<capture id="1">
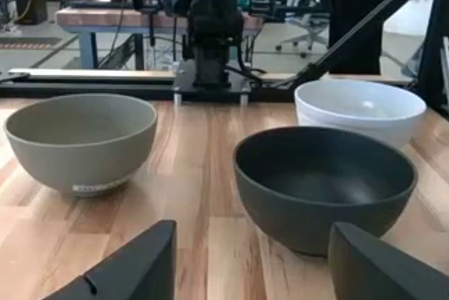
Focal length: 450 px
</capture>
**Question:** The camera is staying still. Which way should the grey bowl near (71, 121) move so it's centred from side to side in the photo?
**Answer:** Right

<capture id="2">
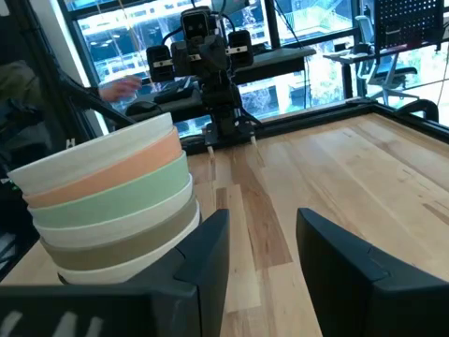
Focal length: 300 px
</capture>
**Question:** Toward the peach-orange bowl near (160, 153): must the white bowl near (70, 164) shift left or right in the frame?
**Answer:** Right

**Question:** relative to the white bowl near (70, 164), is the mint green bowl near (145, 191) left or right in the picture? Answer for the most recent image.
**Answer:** Right

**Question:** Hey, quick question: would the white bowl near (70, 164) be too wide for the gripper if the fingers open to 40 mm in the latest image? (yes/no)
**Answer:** No

